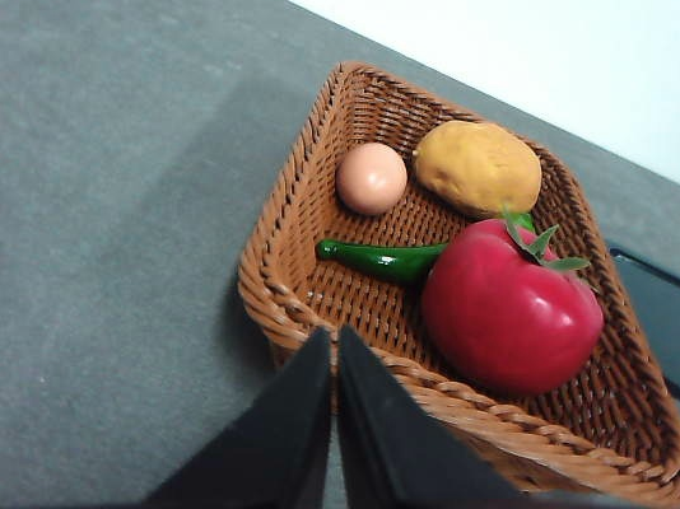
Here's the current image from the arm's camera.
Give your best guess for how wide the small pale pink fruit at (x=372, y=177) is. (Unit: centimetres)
4.1 centimetres
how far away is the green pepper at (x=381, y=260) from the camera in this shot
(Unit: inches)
12.2 inches
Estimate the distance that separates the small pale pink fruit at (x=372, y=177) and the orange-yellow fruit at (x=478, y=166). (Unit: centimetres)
8.4 centimetres
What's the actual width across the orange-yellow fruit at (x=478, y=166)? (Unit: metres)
0.088 metres
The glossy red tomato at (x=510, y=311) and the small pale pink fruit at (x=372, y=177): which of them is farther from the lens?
The small pale pink fruit
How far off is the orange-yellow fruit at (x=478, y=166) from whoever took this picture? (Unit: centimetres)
38.3 centimetres
